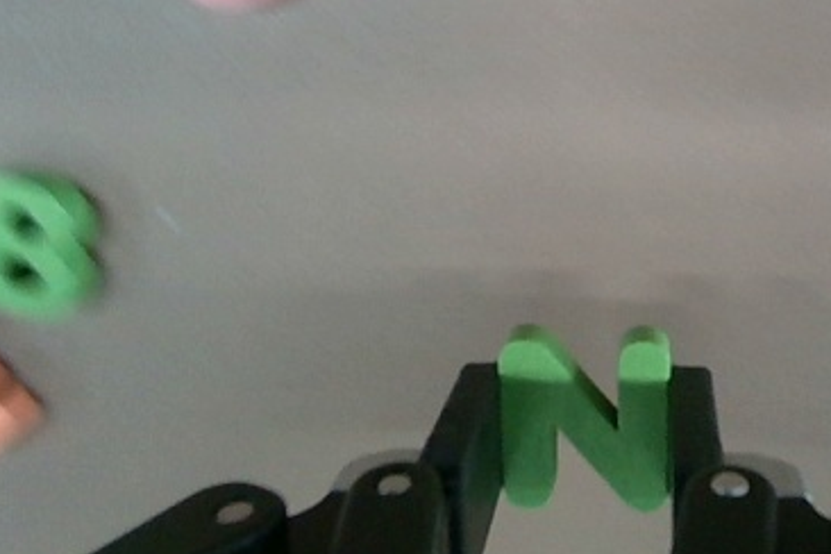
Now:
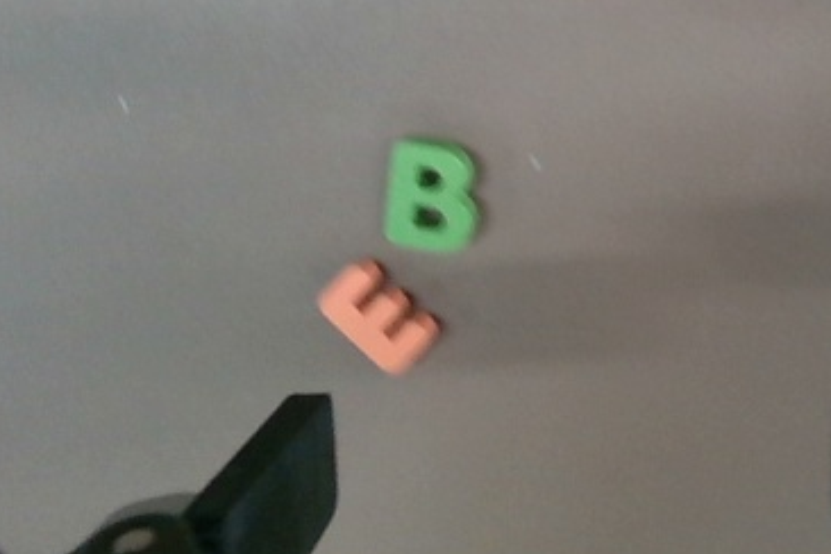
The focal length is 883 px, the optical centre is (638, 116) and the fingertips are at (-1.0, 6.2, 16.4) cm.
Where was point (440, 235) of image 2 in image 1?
[35, 294]
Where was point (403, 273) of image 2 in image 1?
out of view
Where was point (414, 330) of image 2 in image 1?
out of view
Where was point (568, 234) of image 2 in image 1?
[202, 312]
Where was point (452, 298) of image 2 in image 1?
[58, 373]
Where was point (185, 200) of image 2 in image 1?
out of view
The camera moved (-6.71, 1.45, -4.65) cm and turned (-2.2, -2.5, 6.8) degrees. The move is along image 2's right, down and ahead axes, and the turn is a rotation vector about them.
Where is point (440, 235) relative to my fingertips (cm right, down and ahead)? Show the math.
Same point in image 1: (35, 294)
Lens distortion: small
Corrected for the turn = (35, 294) rotated by (2.2, 2.5, -6.8) degrees = (117, 320)
Parallax in x = 117 - 440 = -323 px
Pixels from centre = 117 - 638 = -521 px
Depth = (focal length × move right - pixels from centre × move ahead) / parallax = (883 × (-6.71) - (-521) × (-4.65)) / (-323) = (-5924.93 - 2422.65) / (-323) = -8347.58 / (-323) = 25.8 cm
Right of the camera = (x - centre x) × depth / focal length = (440 - 638) × 25.8 / 883 = -5.8 cm
Down from the camera = (y - centre y) × depth / focal length = (235 - 116) × 25.8 / 883 = 3.5 cm
Offset = (right, down, depth) - fingertips = (-5.8, 3.5, 25.8) - (-1.0, 6.2, 16.4) = (-4.8, -2.7, 9.4) cm
Between the fingers? no
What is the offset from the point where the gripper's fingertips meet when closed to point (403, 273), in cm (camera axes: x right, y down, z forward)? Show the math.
Same point in image 1: out of view, so can't triangulate
Depth by eye ≈ 26.5 cm
Right of the camera = (x - centre x) × depth / focal length = (403 - 638) × 26.5 / 883 = -7.1 cm
Down from the camera = (y - centre y) × depth / focal length = (273 - 116) × 26.5 / 883 = 4.7 cm
Offset = (right, down, depth) - fingertips = (-7.1, 4.7, 26.5) - (-1.0, 6.2, 16.4) = (-6.1, -1.5, 10.1) cm
Between the fingers? no
